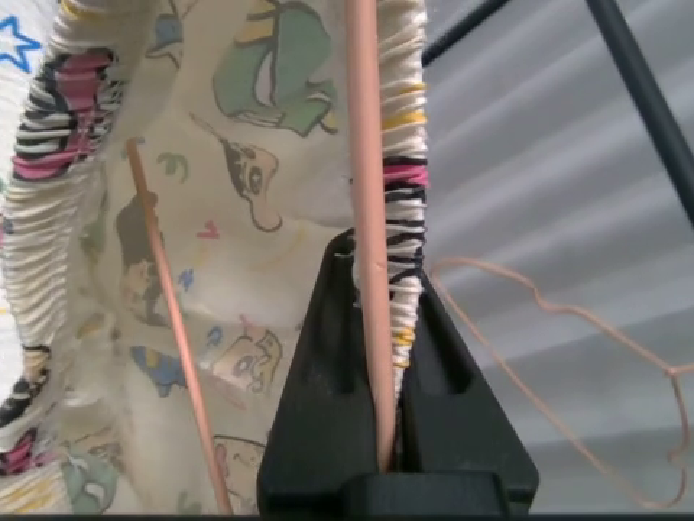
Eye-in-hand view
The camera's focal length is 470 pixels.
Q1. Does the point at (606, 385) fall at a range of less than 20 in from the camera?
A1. No.

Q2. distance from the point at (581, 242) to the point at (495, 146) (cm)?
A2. Approx. 37.3 cm.

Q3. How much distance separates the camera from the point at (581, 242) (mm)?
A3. Approx. 1087 mm.

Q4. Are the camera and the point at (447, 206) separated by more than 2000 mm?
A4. No.

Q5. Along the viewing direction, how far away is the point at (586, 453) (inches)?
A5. Approx. 38.5 in.

